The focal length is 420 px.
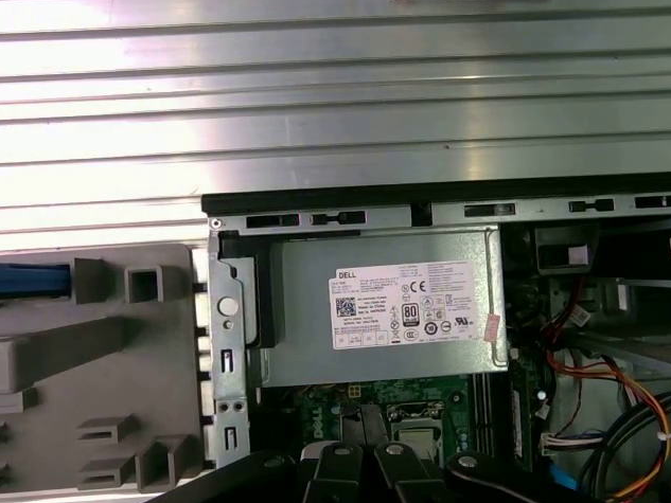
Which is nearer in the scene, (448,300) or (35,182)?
(448,300)

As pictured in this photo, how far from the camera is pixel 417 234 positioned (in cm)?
22.3

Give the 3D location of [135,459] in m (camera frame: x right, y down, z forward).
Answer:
(-0.158, 0.164, 0.325)

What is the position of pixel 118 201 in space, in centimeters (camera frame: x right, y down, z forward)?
(-19.7, -4.5, 38.0)

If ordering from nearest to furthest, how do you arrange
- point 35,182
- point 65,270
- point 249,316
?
point 249,316, point 65,270, point 35,182

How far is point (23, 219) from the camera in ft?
1.238

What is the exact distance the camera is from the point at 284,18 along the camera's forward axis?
38.9cm

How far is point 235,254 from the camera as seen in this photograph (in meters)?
0.209

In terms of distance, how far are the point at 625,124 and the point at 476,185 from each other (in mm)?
283

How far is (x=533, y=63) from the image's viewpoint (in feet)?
1.293

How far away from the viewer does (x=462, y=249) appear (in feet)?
0.734

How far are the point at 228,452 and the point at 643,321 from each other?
1.213 feet

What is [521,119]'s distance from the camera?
391mm

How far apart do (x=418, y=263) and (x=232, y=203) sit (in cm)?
10.1

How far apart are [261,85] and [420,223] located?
0.248 m

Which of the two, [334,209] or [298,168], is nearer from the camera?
[334,209]

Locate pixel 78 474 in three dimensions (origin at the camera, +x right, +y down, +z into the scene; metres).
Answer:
(-0.210, 0.183, 0.338)

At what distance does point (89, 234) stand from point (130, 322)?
0.089 m

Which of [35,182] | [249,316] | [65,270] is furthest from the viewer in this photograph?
[35,182]

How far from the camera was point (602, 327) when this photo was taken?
363mm

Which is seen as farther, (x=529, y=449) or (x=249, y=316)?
(x=529, y=449)

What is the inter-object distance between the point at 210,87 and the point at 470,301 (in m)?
0.305

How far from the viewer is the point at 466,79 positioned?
15.43 inches
